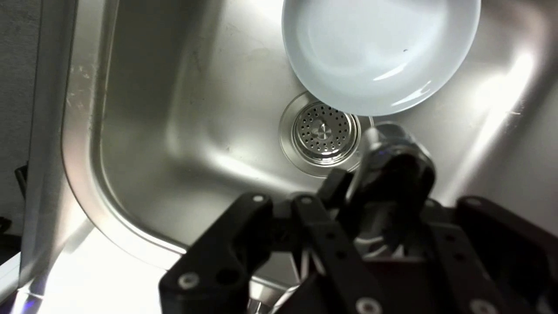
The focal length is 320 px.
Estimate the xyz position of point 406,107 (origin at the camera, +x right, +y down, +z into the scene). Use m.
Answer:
(0.133, -0.053, 0.339)

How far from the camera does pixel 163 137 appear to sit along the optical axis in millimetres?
389

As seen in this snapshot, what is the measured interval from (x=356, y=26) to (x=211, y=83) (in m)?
0.18

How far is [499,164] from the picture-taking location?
15.37 inches

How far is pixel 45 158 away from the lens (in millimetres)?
297

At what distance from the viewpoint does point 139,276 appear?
0.38 metres

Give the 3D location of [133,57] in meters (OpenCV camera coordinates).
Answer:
(-0.136, -0.093, 0.296)

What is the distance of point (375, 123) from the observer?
411 millimetres

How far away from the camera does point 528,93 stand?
36.0cm

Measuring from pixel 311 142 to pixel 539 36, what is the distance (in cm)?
27.2

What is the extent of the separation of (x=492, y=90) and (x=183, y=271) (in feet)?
1.36

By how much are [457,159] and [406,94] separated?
0.424 feet

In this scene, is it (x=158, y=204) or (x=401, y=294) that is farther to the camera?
(x=158, y=204)

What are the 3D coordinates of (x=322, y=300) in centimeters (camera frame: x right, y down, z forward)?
(1.0, 3.6, 8.1)

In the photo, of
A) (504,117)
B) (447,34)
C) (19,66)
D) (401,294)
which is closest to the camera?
(401,294)

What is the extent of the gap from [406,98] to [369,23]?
94 mm

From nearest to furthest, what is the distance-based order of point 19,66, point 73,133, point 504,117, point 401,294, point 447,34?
point 401,294
point 73,133
point 447,34
point 504,117
point 19,66

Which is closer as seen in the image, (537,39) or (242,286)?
(242,286)

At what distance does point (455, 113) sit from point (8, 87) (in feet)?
4.74

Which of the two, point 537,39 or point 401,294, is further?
point 537,39

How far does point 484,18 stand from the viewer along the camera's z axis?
0.35 metres

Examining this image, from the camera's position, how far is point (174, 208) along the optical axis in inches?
14.71

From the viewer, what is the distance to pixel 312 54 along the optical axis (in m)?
0.36
